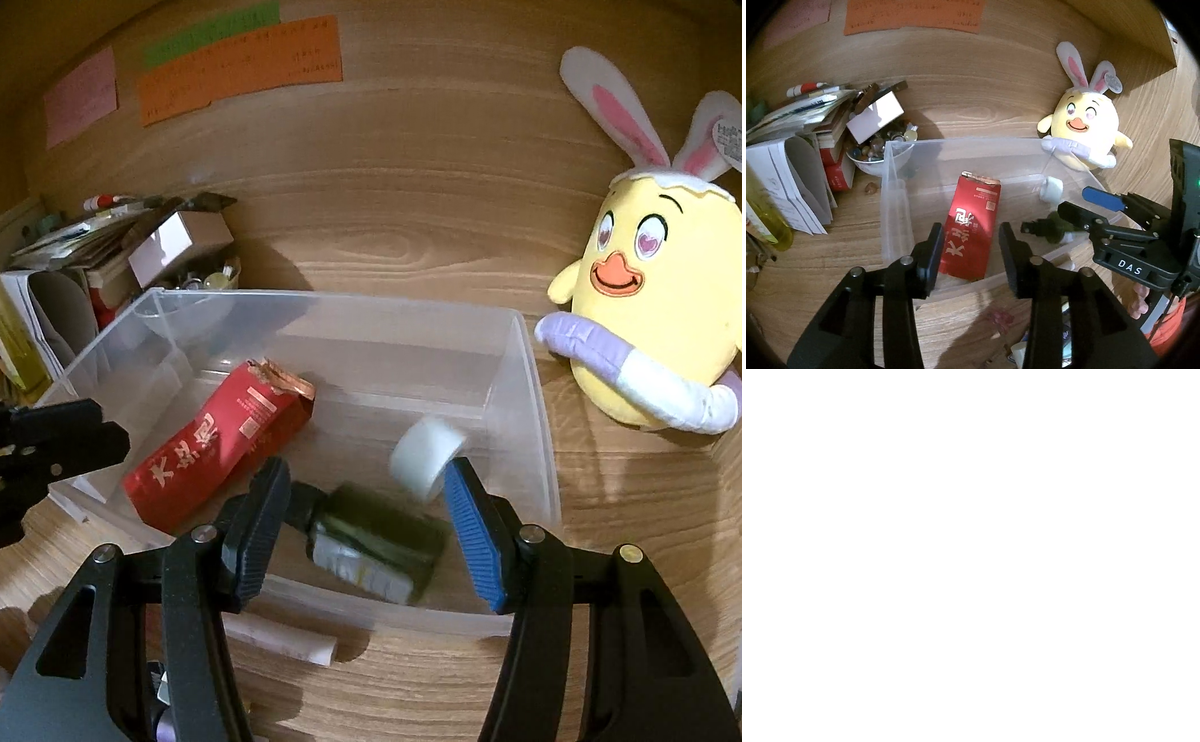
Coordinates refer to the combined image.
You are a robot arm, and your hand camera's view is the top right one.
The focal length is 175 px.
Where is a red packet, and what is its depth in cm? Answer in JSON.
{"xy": [970, 224], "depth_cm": 19.3}
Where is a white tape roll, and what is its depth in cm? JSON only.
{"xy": [1051, 189], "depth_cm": 24.5}
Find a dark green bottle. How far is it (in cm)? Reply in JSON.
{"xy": [1055, 230], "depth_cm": 18.5}
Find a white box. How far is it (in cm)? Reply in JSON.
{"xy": [875, 118], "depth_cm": 17.8}
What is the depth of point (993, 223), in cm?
19.6
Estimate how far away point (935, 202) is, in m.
0.223
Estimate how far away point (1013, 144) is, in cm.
23.1
